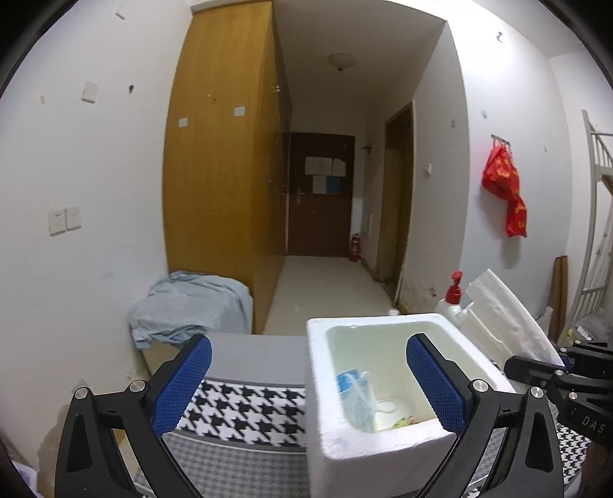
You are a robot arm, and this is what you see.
Pixel (304,157) lies at roughly 3.51 metres from the camera.
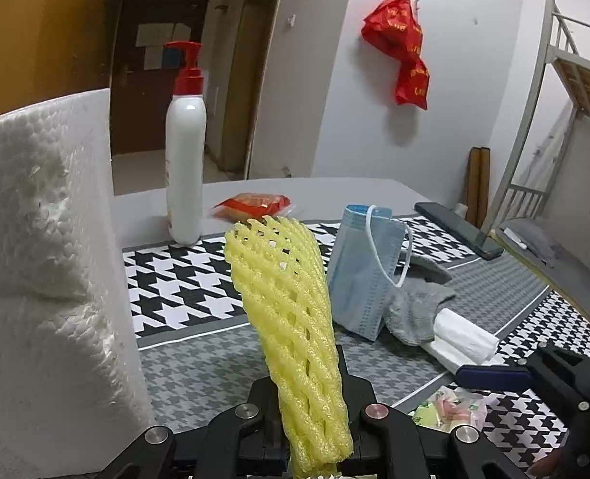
Pixel (557,309) lies at roughly 0.29 metres from the camera.
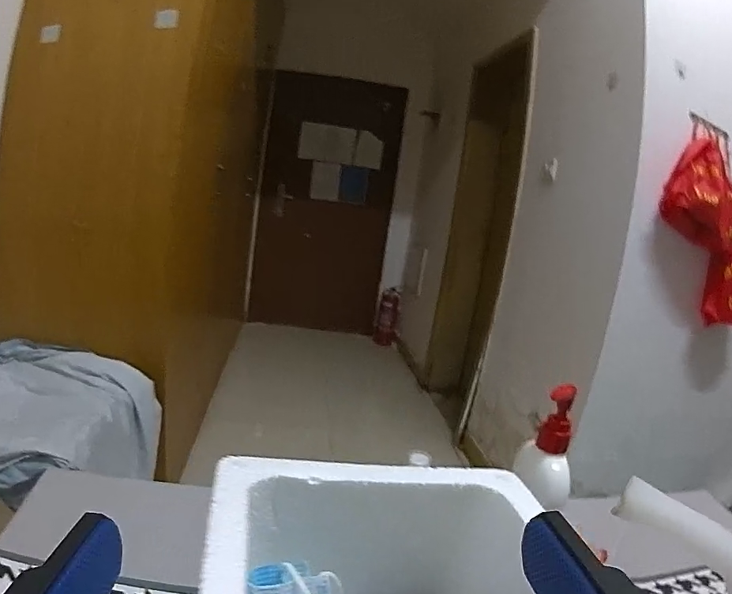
Pixel (190,579) lies at roughly 0.33 metres from the camera.
